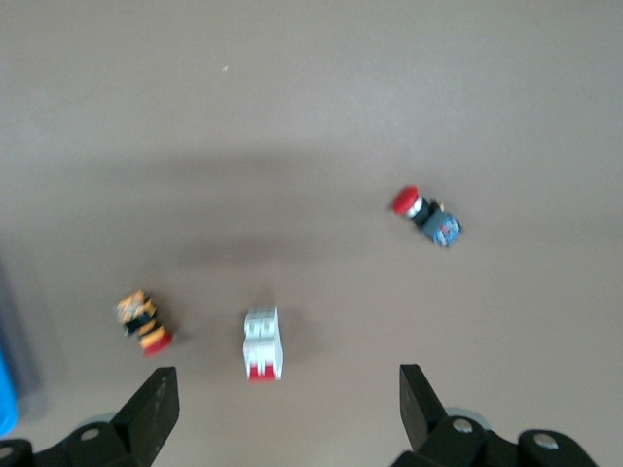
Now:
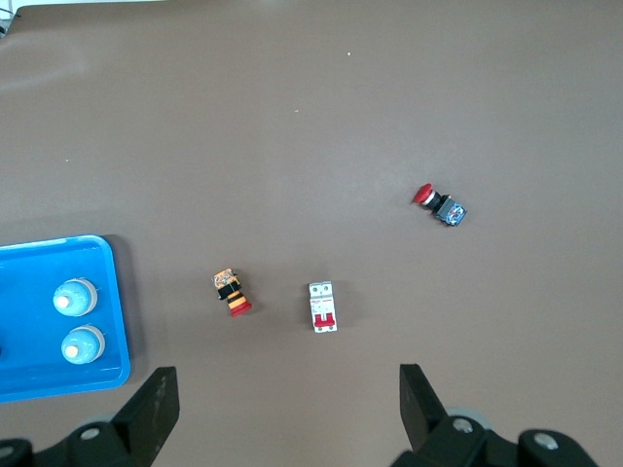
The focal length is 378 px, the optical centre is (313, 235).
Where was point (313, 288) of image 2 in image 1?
[250, 326]
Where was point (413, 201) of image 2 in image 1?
[391, 208]
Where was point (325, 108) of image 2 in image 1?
[269, 65]
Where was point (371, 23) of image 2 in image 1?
out of view
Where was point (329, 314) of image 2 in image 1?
[269, 363]
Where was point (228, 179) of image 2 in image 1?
[130, 169]
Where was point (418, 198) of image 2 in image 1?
[398, 206]
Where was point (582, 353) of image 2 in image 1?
[583, 395]
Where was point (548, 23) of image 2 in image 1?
out of view
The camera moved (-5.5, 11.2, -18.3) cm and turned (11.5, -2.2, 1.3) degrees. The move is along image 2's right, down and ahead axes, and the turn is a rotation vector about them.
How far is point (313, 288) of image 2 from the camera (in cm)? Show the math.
In image 1: (250, 326)
Lens distortion: small
Without the rotation = (250, 326) rotated by (-11.5, 2.2, -1.3) degrees = (264, 412)
Disparity in y = 412 - 288 = 124 px
Pixels from centre = 412 - 235 = 177 px
Depth = (focal length * move down - pixels from centre * move ahead) / disparity = (378 * 11.2 - 177 * (-18.3)) / 124 = (4233.6 - (-3239.1)) / 124 = 7472.7 / 124 = 60.3 cm
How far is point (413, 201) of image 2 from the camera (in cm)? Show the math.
In image 1: (391, 208)
Lens distortion: small
Without the rotation = (391, 208) rotated by (-11.5, 2.2, -1.3) degrees = (407, 282)
Disparity in y = 282 - 201 = 81 px
Pixels from centre = 282 - 235 = 47 px
Depth = (focal length * move down - pixels from centre * move ahead) / disparity = (378 * 11.2 - 47 * (-18.3)) / 81 = (4233.6 - (-860.1)) / 81 = 5093.7 / 81 = 62.9 cm
